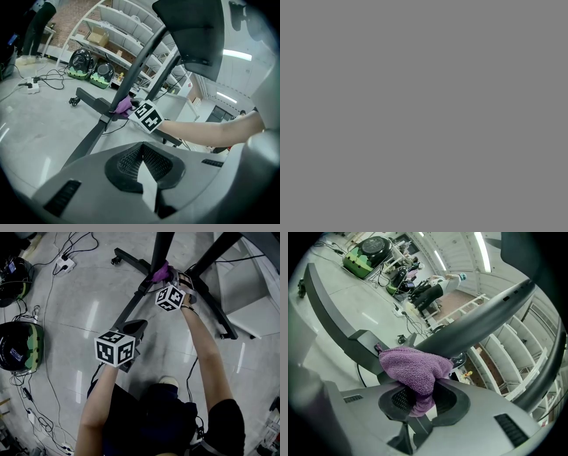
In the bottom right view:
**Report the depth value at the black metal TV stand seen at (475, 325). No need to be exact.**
8 cm

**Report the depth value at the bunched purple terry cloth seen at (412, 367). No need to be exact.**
8 cm

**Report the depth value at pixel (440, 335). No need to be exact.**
10 cm

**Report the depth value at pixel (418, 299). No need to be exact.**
134 cm

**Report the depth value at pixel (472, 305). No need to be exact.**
143 cm

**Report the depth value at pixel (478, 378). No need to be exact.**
118 cm

